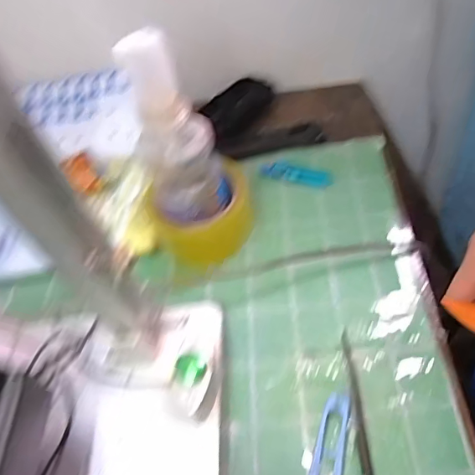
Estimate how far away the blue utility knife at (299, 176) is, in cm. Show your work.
Edges: (259, 166), (332, 181)
Physical size across the view ≈ 8.1 cm
Size in pixels = √((332 − 259)² + (181 − 166)²) = 75 px
Focal length ≈ 480 px
Distance = focal length × physical size / size in pixels = 480 × 8.1 / 75 = 51.8 cm
